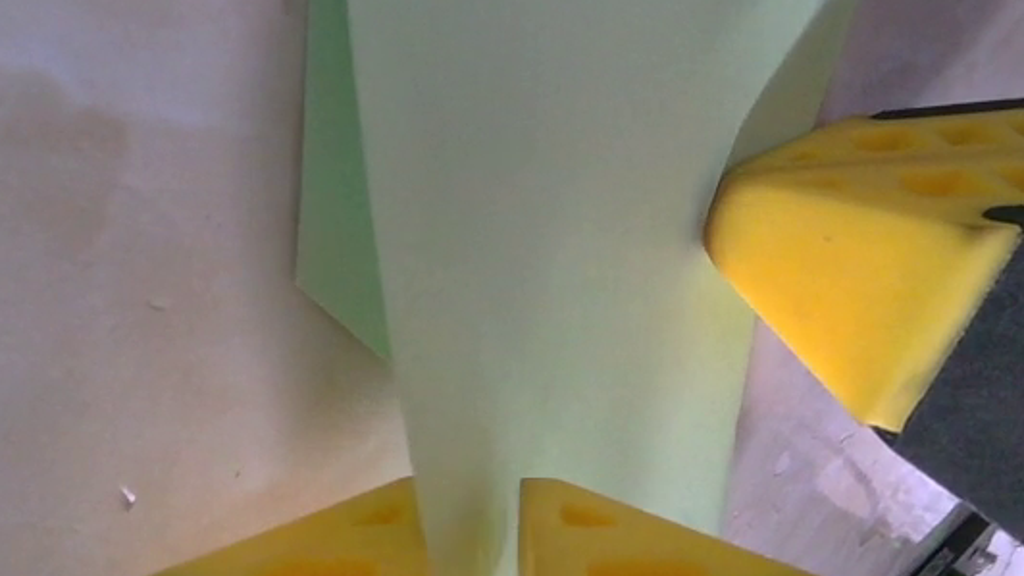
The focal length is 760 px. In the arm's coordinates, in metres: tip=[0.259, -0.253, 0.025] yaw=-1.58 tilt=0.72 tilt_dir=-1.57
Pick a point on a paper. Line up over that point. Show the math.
Paper: at (545, 58)
Spot straight below the gripper: (442, 479)
Offset right in the image ≈ 0.018 m
Offset up in the image ≈ 0.051 m
Image right, in the arm's axes = (cos(yaw), sin(yaw)) = (cos(-1.58), sin(-1.58)) = (-0.009, -1.000)
Image up, in the arm's axes = (-sin(yaw), cos(yaw)) = (1.000, -0.009)
Move = offset right * image right + offset up * image up = 0.018 * (-0.009, -1.000) + 0.051 * (1.000, -0.009) = (0.051, -0.018) m
Target = tip + move = (0.259, -0.253) + (0.051, -0.018) = (0.310, -0.271) m
Distance to move = sqrt(0.051^2 + (-0.018)^2) = 0.054 m
Lined up already (within 0.02 m)? 0.054 >= 0.02, so no
